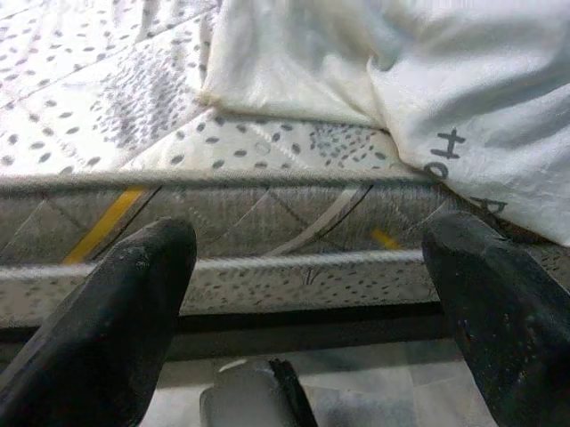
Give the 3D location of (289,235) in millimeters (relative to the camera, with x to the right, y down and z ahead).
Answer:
(1, 15, 255)

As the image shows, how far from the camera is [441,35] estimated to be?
208 mm

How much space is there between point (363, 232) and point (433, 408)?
45.2 centimetres

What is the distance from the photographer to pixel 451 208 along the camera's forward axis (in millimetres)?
253

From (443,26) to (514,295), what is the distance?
194 mm

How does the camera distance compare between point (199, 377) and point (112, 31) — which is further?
point (199, 377)

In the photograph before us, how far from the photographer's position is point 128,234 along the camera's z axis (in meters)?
0.24

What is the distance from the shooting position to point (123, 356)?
6.2 centimetres

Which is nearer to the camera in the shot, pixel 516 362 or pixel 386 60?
pixel 516 362

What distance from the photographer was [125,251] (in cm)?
7.2

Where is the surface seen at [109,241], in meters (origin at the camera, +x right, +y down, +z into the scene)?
(-0.118, 0.018, 0.241)

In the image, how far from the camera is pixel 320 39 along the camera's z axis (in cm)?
25.1

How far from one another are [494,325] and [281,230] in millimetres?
190

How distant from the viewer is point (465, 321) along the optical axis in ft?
0.26

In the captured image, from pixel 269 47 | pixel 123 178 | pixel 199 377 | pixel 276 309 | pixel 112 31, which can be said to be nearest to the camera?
pixel 123 178

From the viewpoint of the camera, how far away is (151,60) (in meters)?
0.29

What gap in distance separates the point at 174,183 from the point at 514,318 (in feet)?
0.67

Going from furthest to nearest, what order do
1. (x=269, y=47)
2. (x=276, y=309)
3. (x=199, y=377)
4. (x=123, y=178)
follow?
(x=199, y=377) > (x=276, y=309) > (x=269, y=47) > (x=123, y=178)

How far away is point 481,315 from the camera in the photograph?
72 millimetres

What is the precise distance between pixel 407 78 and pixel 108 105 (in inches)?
8.09

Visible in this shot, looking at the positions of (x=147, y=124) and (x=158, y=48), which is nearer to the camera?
(x=147, y=124)

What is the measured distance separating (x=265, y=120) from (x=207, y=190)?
6.9 centimetres

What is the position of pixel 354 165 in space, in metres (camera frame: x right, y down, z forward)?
(0.045, -0.033, 0.250)
